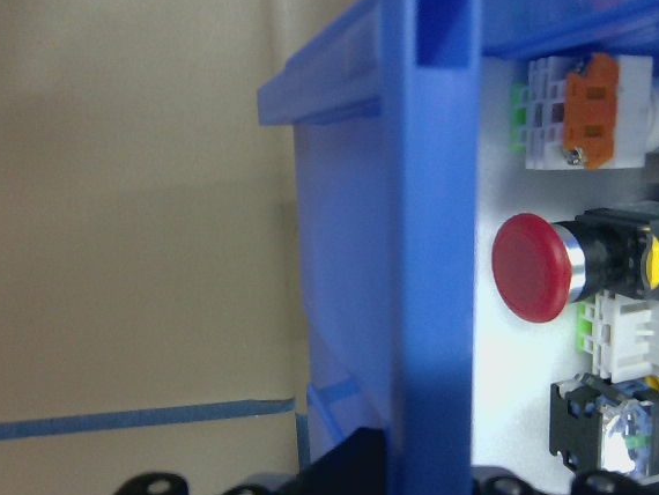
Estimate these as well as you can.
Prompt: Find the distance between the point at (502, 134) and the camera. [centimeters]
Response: 24.3 centimeters

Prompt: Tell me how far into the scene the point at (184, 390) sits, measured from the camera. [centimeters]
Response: 30.2 centimeters

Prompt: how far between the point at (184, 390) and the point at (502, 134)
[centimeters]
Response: 21.6 centimeters

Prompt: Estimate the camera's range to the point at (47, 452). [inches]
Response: 11.7 inches

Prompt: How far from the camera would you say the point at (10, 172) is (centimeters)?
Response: 27.7 centimeters

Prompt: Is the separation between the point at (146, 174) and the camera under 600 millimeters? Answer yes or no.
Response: yes

